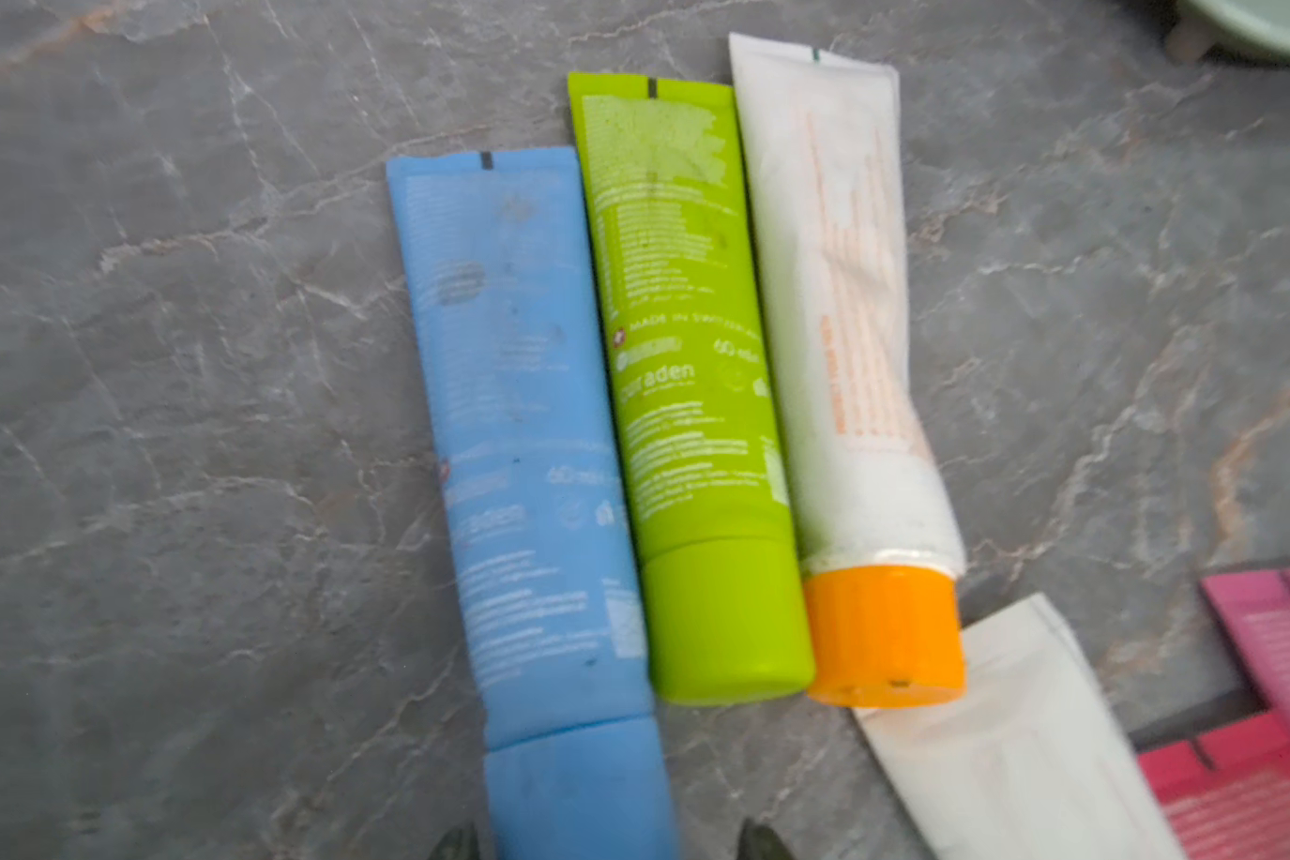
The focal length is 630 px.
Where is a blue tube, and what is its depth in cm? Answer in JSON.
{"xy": [489, 212], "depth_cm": 14.1}
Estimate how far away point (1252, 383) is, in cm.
17.8
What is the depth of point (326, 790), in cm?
11.2
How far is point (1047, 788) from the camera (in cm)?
11.8
